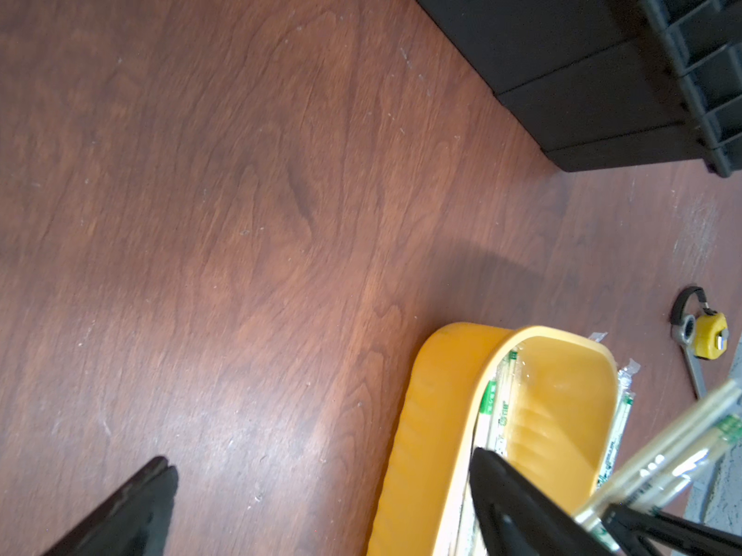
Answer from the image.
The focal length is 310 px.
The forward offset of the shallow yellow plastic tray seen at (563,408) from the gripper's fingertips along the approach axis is 132 millimeters.
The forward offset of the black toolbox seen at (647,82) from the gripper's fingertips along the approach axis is 135 millimeters.
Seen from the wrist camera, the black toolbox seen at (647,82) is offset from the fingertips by 174 millimeters right.
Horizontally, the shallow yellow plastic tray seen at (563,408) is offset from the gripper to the right.
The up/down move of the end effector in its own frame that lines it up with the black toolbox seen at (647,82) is 103 millimeters up.
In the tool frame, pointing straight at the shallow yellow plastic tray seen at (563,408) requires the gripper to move down.
